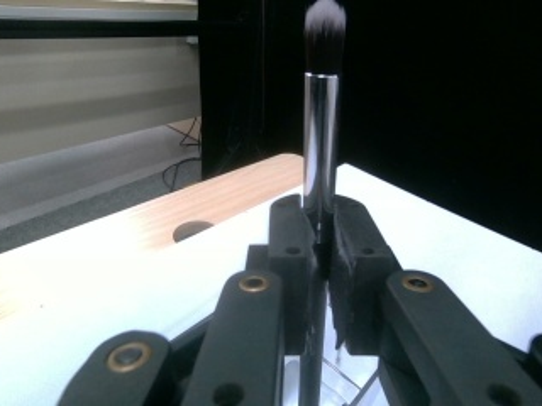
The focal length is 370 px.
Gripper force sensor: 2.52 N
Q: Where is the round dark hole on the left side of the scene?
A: in the wooden tabletop
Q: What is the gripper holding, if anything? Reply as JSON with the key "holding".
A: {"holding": "makeup brush"}
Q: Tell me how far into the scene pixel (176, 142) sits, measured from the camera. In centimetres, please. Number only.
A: 206.6
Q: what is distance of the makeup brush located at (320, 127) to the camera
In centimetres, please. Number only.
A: 8.5
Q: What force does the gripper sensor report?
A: 2.52 N
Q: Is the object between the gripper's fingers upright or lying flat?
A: It is upright.
